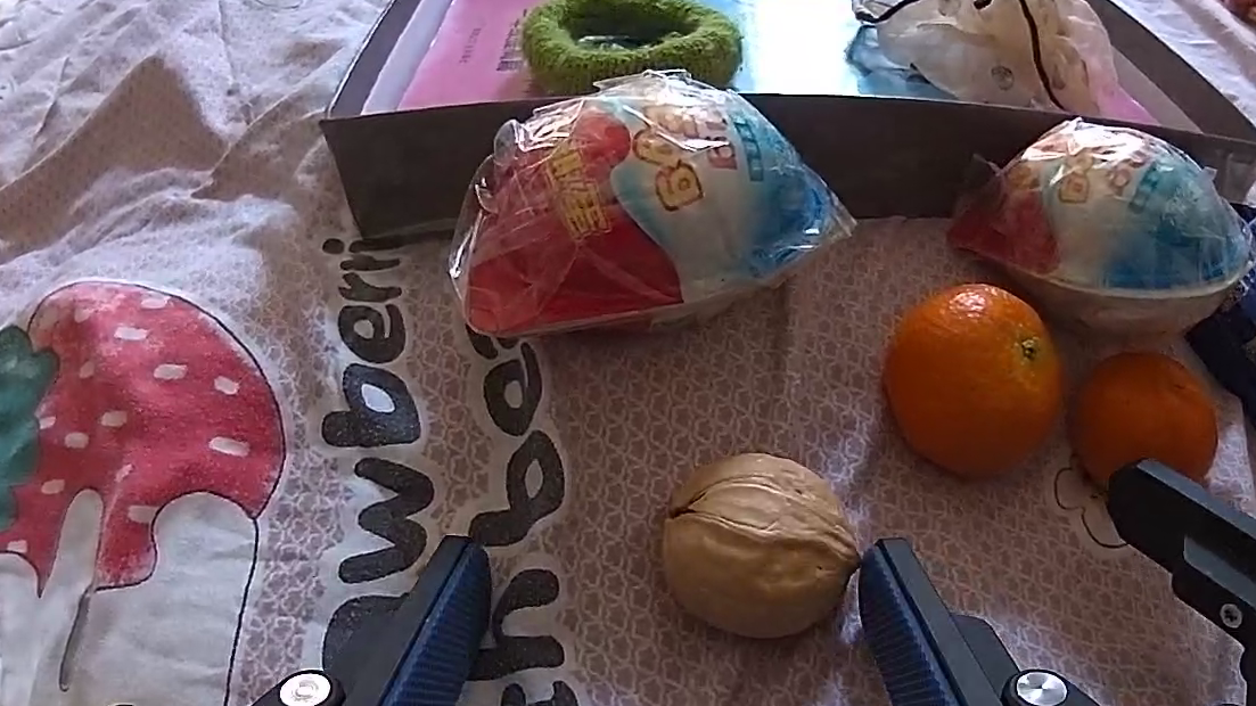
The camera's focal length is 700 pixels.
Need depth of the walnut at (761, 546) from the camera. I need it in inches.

4.3 in, roughly.

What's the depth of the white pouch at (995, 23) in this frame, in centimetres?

I'd estimate 19.8 cm.

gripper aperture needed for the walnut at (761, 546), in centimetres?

Close to 3.2 cm.

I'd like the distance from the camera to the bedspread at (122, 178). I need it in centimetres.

The bedspread at (122, 178) sits about 19.5 cm away.

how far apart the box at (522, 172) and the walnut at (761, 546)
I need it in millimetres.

I get 77 mm.

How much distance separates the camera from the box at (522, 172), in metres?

0.122 m from the camera.

